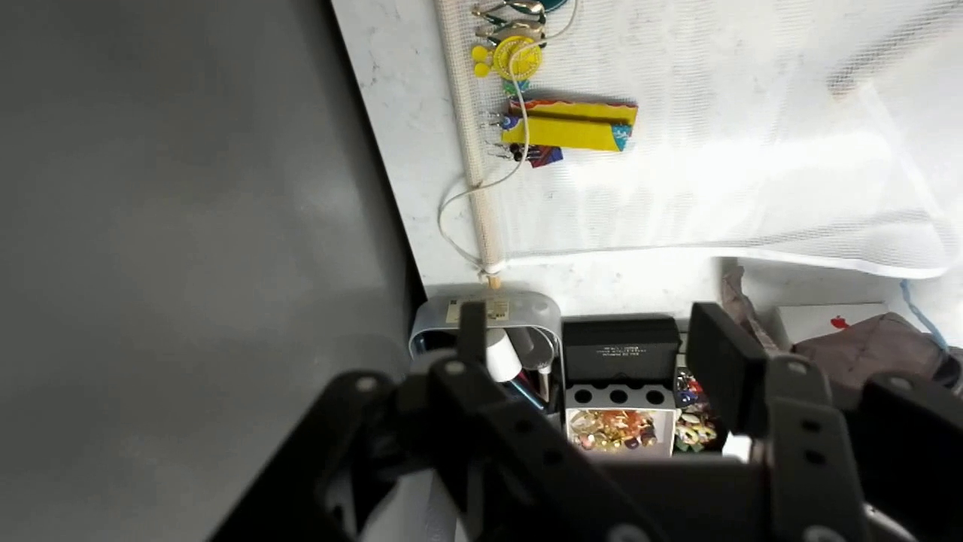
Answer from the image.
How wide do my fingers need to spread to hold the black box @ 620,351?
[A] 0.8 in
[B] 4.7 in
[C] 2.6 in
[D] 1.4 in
C

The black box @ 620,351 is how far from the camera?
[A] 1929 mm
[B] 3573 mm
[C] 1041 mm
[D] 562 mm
D

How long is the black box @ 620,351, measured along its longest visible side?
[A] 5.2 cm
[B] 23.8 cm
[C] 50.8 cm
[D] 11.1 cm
D

